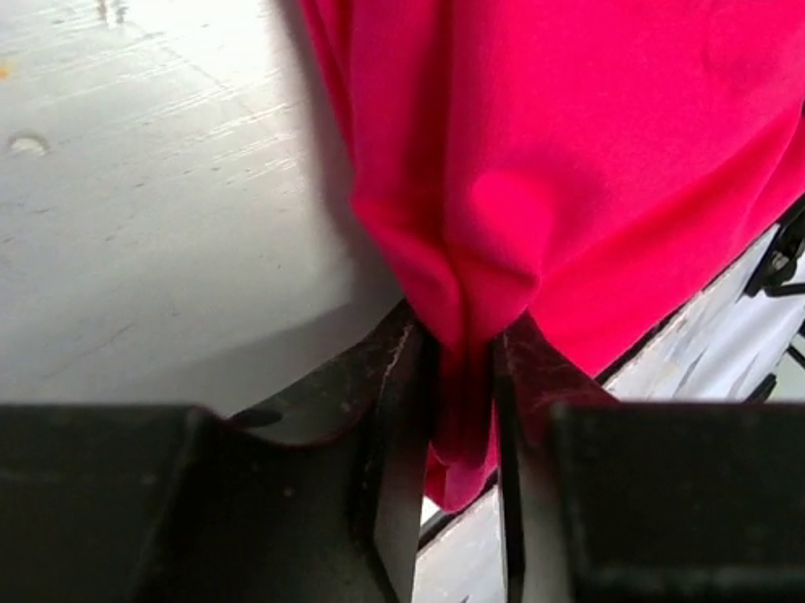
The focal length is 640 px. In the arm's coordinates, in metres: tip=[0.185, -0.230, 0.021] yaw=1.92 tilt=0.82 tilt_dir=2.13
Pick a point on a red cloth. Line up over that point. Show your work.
Red cloth: pixel (574, 36)
Spot straight below the gripper: (435, 283)
Error right in the picture ≈ 0.027 m
Error up in the picture ≈ 0.059 m
Picture right, in the arm's axes = (cos(yaw), sin(yaw)) = (cos(1.92), sin(1.92)) = (-0.342, 0.940)
Picture up, in the arm's axes = (-sin(yaw), cos(yaw)) = (-0.940, -0.342)
Move = error right × picture right + error up × picture up = 0.027 × (-0.342, 0.940) + 0.059 × (-0.940, -0.342) = (-0.065, 0.005) m
New position = tip + move = (0.185, -0.230) + (-0.065, 0.005) = (0.120, -0.225) m
Length of the move = √((-0.065)² + 0.005²) = 0.065 m
Lined up already (within 0.02 m)? 0.065 ≥ 0.02, so no
